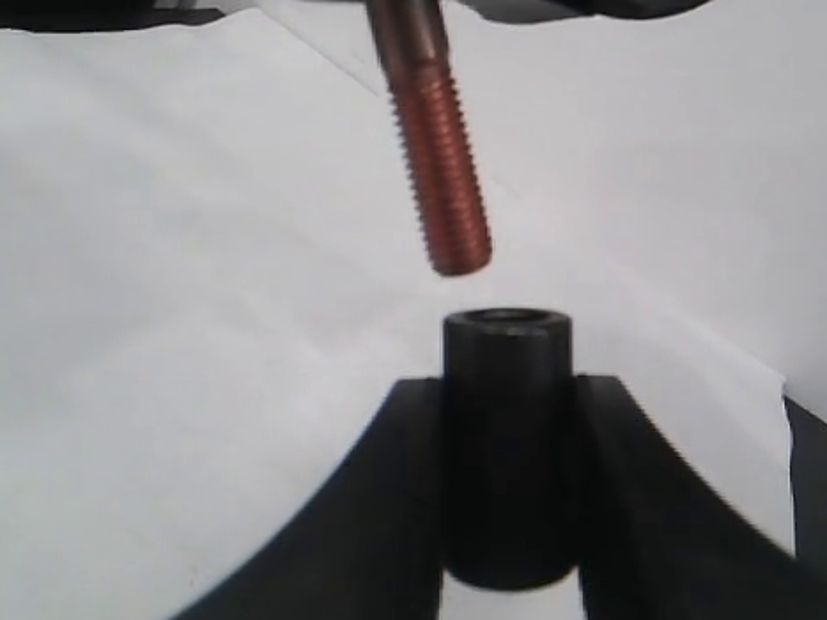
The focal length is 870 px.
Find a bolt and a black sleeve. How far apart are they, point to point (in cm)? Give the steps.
Bolt: at (440, 149), depth ≈ 11.1 cm
Black sleeve: at (509, 452), depth ≈ 10.7 cm
Difference across the image ≈ 3.8 cm
Depth difference = 11.1 - 10.7 = 0.4 cm
Distance = √(difference across the image² + depth difference²) = √(3.8² + 0.4²) = 3.8 cm
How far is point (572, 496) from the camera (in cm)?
11.0
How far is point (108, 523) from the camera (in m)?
0.318
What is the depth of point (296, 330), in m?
0.465
